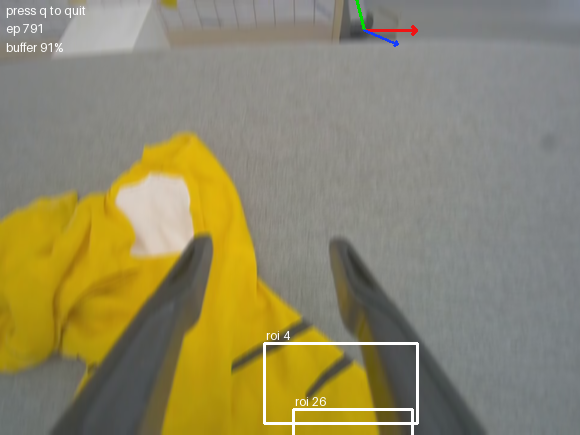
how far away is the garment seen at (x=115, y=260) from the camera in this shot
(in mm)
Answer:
172 millimeters.
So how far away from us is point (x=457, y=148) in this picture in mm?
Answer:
It's 246 millimeters away.
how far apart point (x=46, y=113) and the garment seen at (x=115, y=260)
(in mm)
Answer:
They're about 219 millimeters apart.
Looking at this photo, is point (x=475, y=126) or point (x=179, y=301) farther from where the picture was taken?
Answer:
Point (x=475, y=126), by depth.
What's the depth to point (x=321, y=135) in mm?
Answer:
The camera is 252 millimeters from point (x=321, y=135).
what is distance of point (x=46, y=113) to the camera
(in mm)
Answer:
Around 276 millimeters.
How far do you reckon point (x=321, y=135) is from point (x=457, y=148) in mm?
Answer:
Approximately 106 millimeters.
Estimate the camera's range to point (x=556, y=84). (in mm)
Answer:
Roughly 281 millimeters.
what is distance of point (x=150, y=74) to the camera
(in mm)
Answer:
It's roughly 298 millimeters from the lens.
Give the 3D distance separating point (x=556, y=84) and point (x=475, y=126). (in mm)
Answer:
Just about 103 millimeters.
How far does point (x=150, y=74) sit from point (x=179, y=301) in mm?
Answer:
Around 306 millimeters.
